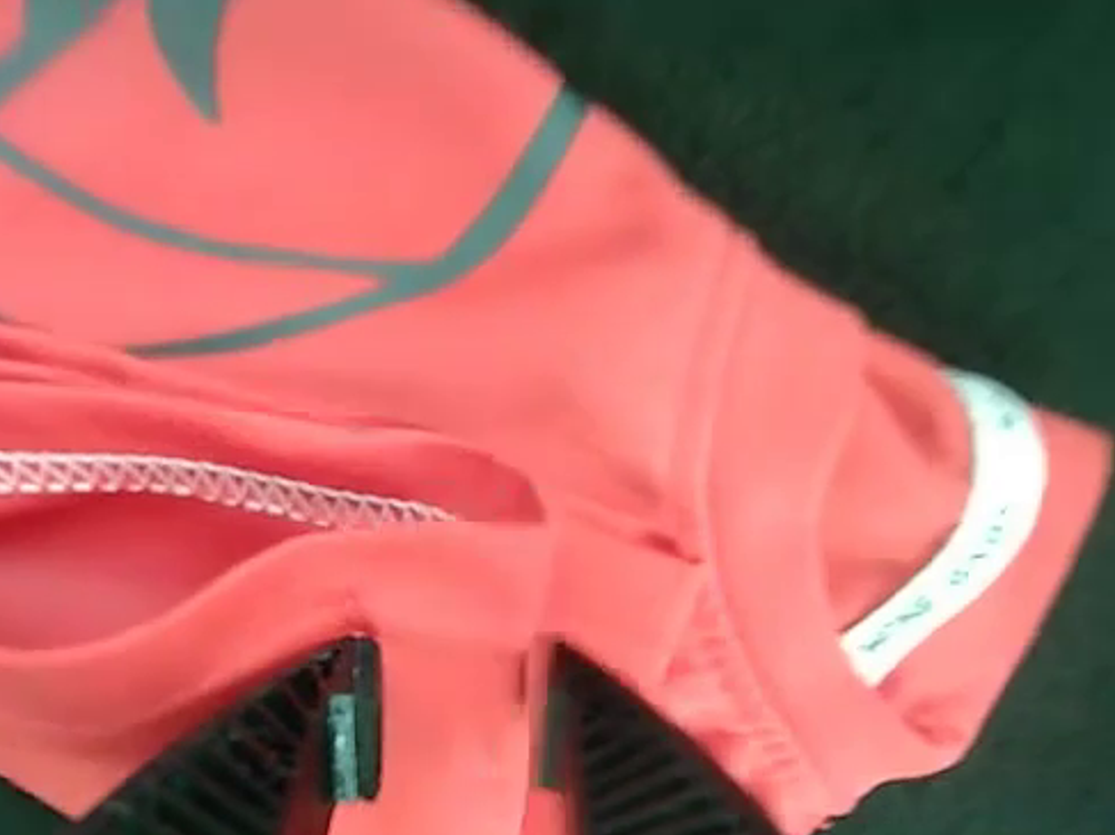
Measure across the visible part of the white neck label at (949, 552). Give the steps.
Real size ≈ 3.6 cm
Edges: (912, 650), (1011, 391)
Size in the image = √((1011 - 912)² + (650 - 391)²) = 277 px
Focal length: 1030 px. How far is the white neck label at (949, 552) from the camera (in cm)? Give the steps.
Distance from the camera = focal length · real size / size in the image = 1030 · 3.6 / 277 = 13.4 cm
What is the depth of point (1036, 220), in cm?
13.8
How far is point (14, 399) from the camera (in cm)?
13.0
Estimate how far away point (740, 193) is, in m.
0.136
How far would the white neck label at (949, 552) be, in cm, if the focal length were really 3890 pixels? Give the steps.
Distance from the camera = focal length · real size / size in the image = 3890 · 3.6 / 277 = 50.6 cm
